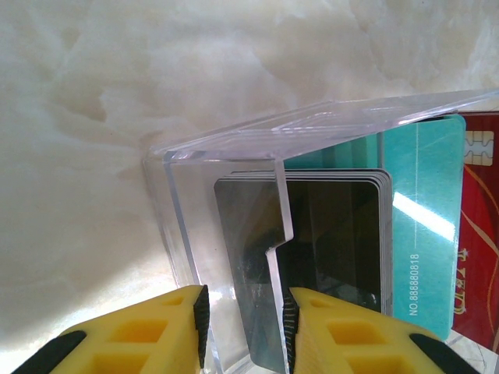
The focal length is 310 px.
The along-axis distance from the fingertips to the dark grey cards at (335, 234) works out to 0.8 cm.
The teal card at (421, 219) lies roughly 6.5 cm from the fingertips.
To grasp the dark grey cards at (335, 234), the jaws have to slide right.
